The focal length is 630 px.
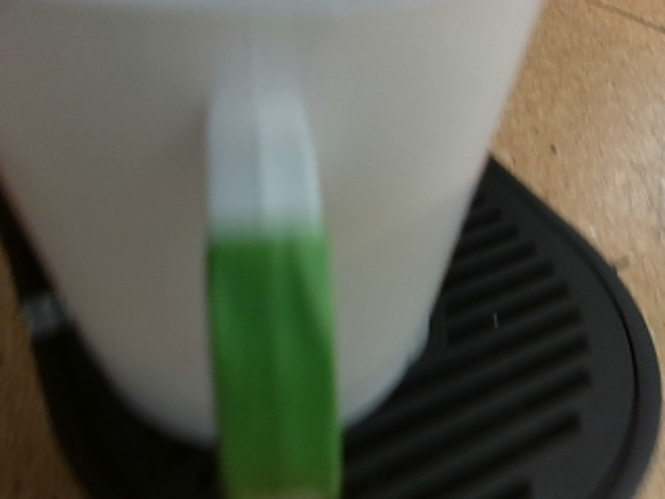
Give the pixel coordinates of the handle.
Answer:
(271, 292)

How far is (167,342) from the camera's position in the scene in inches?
3.38

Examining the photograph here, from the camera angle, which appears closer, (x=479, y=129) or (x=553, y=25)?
(x=479, y=129)

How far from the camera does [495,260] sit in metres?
0.141

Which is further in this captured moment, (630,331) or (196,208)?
(630,331)

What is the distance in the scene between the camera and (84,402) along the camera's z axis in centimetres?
11.1

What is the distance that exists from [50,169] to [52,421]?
0.061 metres

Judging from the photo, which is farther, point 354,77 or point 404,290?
point 404,290

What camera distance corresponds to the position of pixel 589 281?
0.452 ft

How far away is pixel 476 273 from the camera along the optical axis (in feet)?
0.453

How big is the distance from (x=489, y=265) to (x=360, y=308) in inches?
2.41

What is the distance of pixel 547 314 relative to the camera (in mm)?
131

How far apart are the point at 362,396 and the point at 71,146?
0.219 ft

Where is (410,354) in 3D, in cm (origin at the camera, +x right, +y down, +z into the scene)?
(1.2, 2.0, 11.8)

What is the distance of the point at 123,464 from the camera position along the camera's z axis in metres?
0.103

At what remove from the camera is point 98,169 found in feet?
0.201

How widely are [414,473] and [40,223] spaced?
69 millimetres

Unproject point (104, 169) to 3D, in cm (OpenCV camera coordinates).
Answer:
(-2.3, -0.8, 6.1)
